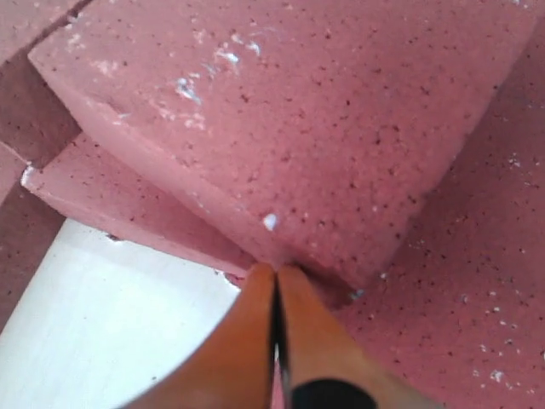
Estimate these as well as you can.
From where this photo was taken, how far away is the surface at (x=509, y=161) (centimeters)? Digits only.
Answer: 17.3
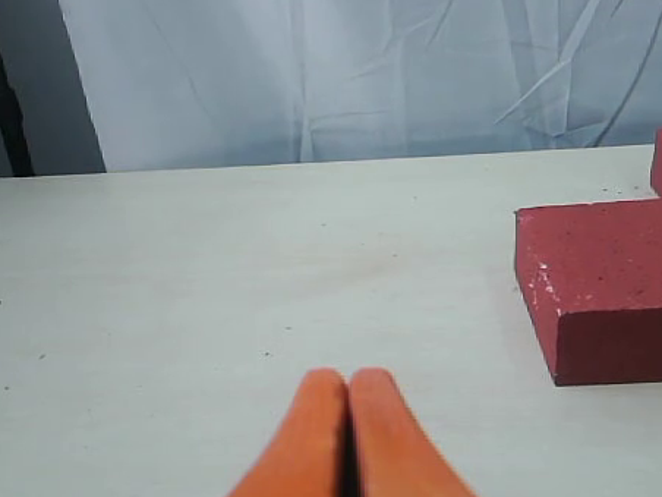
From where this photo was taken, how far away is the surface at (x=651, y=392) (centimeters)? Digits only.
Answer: 38.5
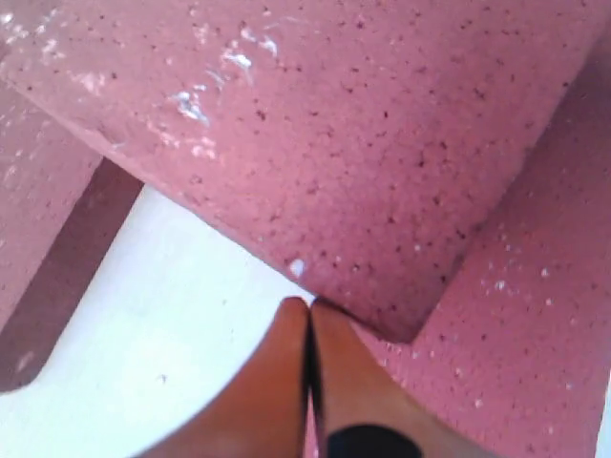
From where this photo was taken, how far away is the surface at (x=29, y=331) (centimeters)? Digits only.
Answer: 22.3
